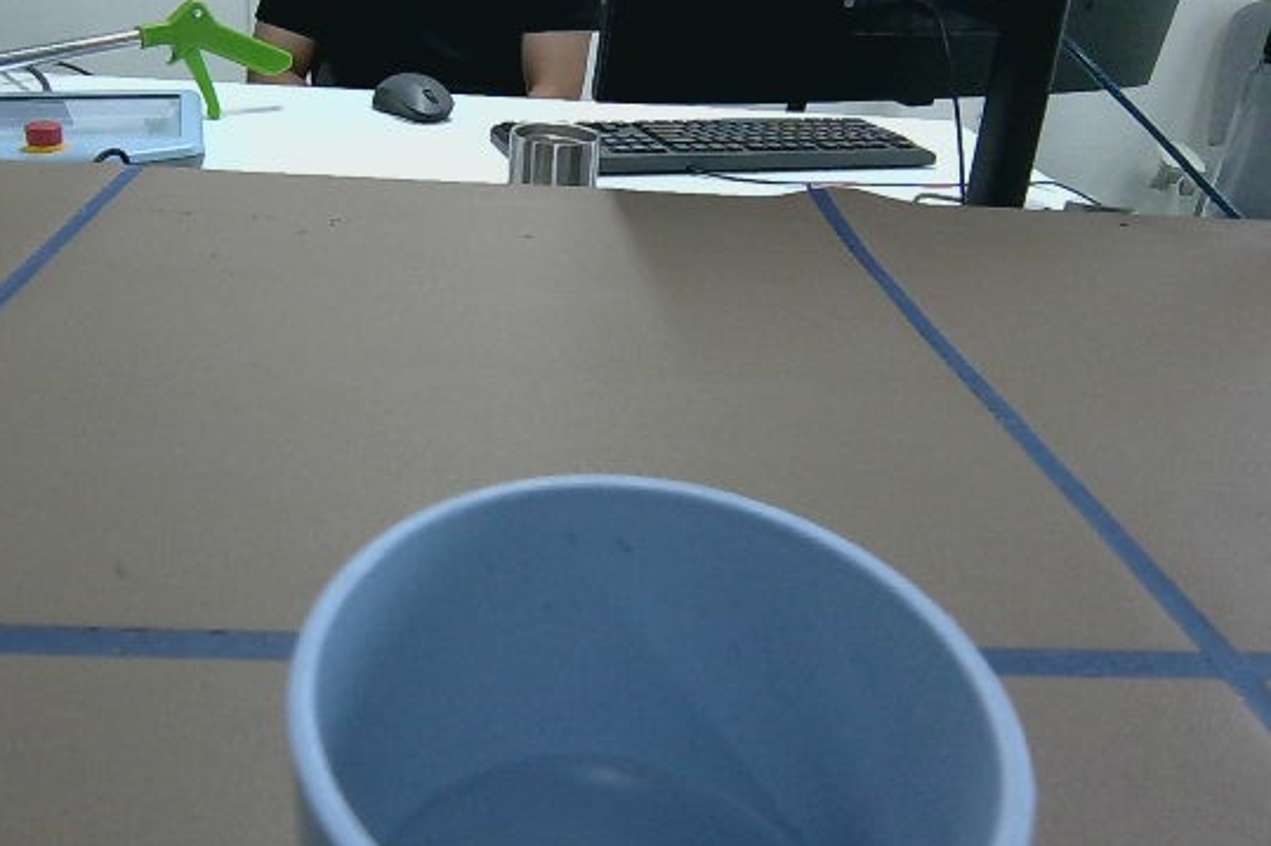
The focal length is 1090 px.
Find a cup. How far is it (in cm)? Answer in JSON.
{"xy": [659, 684], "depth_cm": 15.9}
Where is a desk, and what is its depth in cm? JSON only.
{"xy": [328, 142], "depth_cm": 108.7}
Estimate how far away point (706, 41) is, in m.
0.706
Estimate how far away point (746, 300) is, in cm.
50.0
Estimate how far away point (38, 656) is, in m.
0.264
